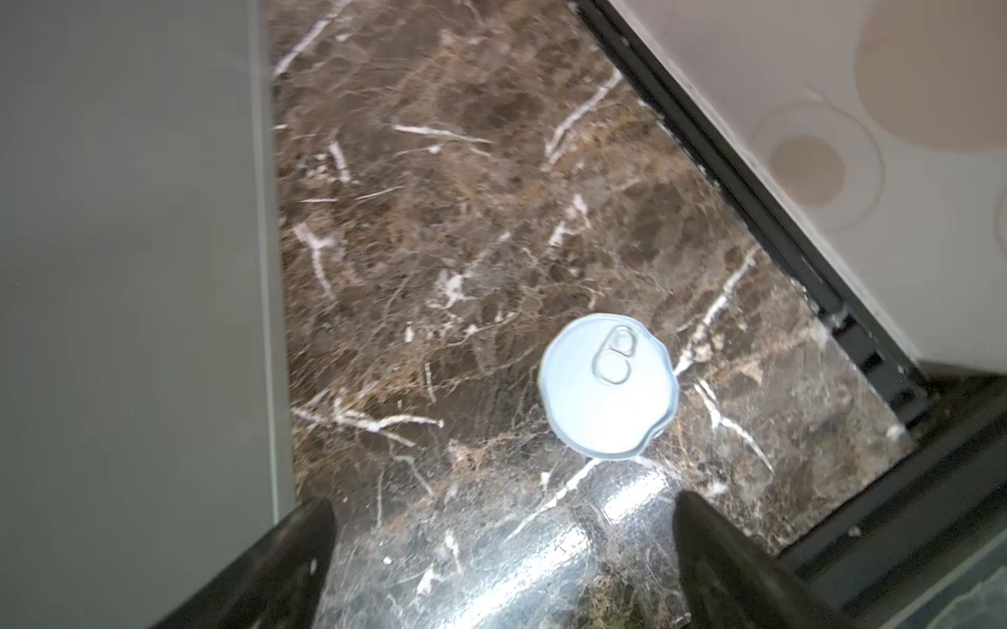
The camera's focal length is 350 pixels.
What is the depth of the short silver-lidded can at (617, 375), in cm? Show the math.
Physical size ≈ 7.5 cm
Edges: (557, 436), (655, 338)
Size in pixels = √((655 − 557)² + (436 − 338)²) = 139 px
Distance = focal length × physical size / size in pixels = 350 × 7.5 / 139 = 18.9 cm
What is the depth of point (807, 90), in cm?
25.5
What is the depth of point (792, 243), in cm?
28.9
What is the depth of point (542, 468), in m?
0.249
